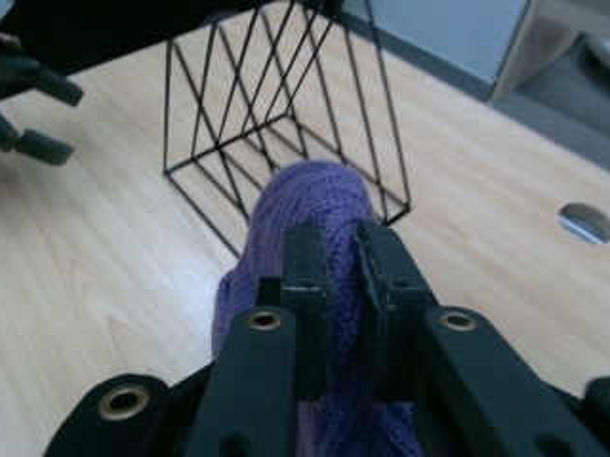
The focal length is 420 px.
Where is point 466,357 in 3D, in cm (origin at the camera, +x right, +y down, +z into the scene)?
(2.4, 1.9, 6.1)

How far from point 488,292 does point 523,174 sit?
0.521 ft

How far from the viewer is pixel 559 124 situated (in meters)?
1.43

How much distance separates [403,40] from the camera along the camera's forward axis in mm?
1641

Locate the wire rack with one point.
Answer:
[281, 115]

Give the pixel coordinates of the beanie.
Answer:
(309, 195)

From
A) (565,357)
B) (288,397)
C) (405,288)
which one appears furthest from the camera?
(565,357)

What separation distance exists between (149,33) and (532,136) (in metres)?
1.60

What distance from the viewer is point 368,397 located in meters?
0.09

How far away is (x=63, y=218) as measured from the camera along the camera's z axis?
15.03 inches

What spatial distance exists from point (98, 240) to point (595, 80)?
1.89 metres

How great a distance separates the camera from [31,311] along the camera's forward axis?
0.32 meters

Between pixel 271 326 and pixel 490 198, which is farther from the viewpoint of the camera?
pixel 490 198

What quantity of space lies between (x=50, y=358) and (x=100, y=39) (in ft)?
5.09

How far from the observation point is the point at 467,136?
465 mm

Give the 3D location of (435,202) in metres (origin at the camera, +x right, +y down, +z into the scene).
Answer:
(0.126, -0.025, 0.402)

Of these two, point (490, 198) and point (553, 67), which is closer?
point (490, 198)

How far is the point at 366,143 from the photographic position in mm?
453

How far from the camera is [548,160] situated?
1.450 feet
